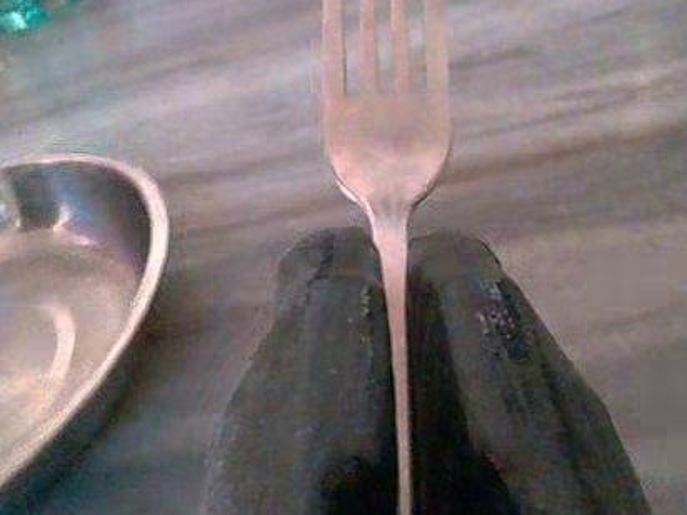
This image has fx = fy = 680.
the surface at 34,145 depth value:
12 inches
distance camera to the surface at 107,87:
13 inches
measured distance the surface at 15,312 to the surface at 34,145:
5 inches
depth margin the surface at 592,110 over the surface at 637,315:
2 inches
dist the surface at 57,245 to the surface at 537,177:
6 inches
